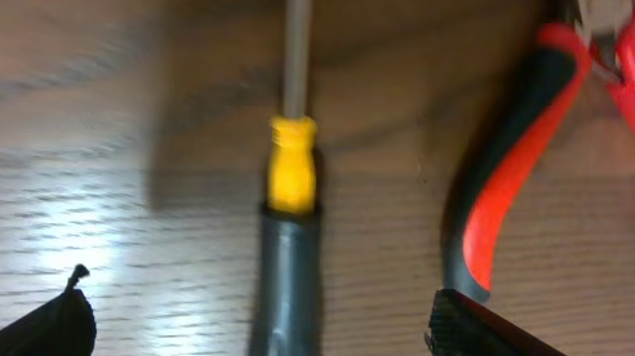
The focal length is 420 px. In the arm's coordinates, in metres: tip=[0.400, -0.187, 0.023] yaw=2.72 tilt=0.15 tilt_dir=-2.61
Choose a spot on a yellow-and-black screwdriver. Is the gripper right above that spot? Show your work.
Yellow-and-black screwdriver: at (283, 355)
Going straight down, the gripper lands at: (248, 253)
Offset right in the picture ≈ 0.009 m
Offset up in the picture ≈ -0.025 m
Picture right, in the arm's axes = (cos(yaw), sin(yaw)) = (cos(2.72), sin(2.72)) = (-0.912, 0.409)
Picture up, in the arm's axes = (-sin(yaw), cos(yaw)) = (-0.409, -0.912)
Move = offset right * picture right + offset up * picture up = 0.009 * (-0.912, 0.409) + (-0.025) * (-0.409, -0.912) = (0.002, 0.026) m
New position = tip + move = (0.400, -0.187) + (0.002, 0.026) = (0.402, -0.161) m
Distance to move = sqrt(0.002^2 + 0.026^2) = 0.026 m
Lined up (within 0.02 m)? 0.026 >= 0.02, so no
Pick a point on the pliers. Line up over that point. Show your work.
Pliers: at (599, 39)
Going straight down, the gripper lands at: (248, 253)
Offset right in the picture ≈ 0.085 m
Offset up in the picture ≈ 0.062 m
Picture right, in the arm's axes = (cos(yaw), sin(yaw)) = (cos(2.72), sin(2.72)) = (-0.912, 0.409)
Picture up, in the arm's axes = (-sin(yaw), cos(yaw)) = (-0.409, -0.912)
Move = offset right * picture right + offset up * picture up = 0.085 * (-0.912, 0.409) + 0.062 * (-0.409, -0.912) = (-0.103, -0.022) m
New position = tip + move = (0.400, -0.187) + (-0.103, -0.022) = (0.297, -0.209) m
Distance to move = sqrt((-0.103)^2 + (-0.022)^2) = 0.105 m
Lined up to begin with (within 0.02 m)? 0.105 >= 0.02, so no
